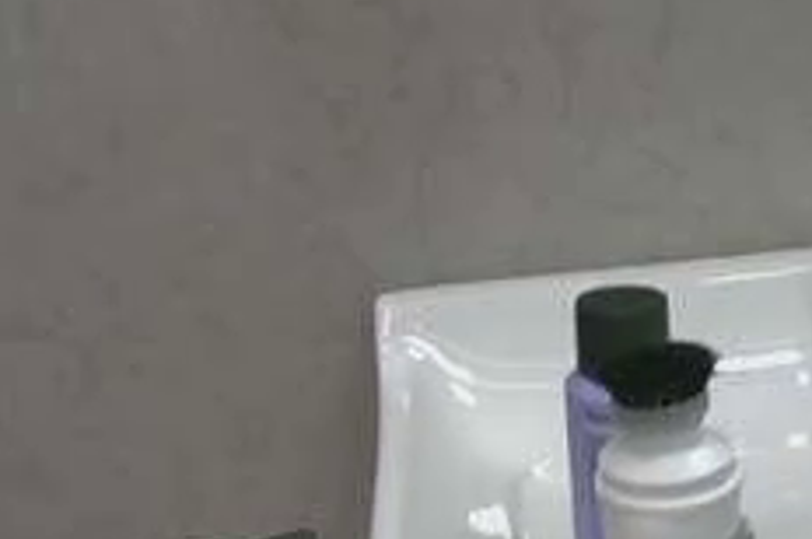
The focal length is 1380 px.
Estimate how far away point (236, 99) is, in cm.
66.2
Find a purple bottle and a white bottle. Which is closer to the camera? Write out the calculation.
Purple bottle: pixel (614, 320), depth: about 48.6 cm
White bottle: pixel (670, 484), depth: about 36.3 cm
Depths: 36.3 < 48.6
Closer to the camera: white bottle
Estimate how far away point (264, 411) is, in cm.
71.0
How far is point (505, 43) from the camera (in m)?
0.667
